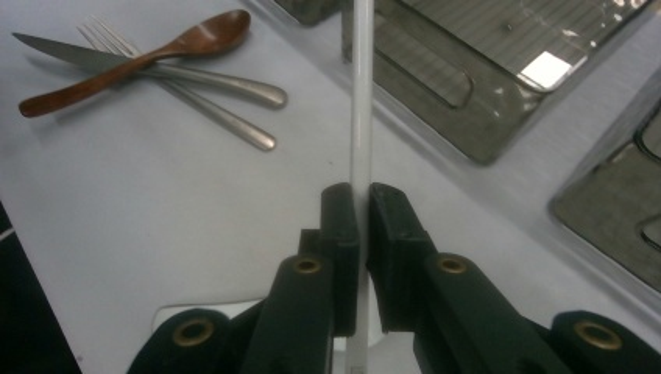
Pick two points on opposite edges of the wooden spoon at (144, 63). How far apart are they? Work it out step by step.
True size ≈ 17.8 cm
Opposite edges: (22, 112), (248, 22)
Size in the image = √((248 − 22)² + (112 − 22)²) = 243 px
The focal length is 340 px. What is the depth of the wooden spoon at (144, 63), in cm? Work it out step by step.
Distance from the camera = focal length × true size / size in the image = 340 × 17.8 / 243 = 24.9 cm
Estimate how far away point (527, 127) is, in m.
0.22
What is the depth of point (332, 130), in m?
0.25
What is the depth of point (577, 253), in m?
0.21
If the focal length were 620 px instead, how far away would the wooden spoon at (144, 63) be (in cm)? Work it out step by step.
Distance from the camera = focal length × true size / size in the image = 620 × 17.8 / 243 = 45.4 cm
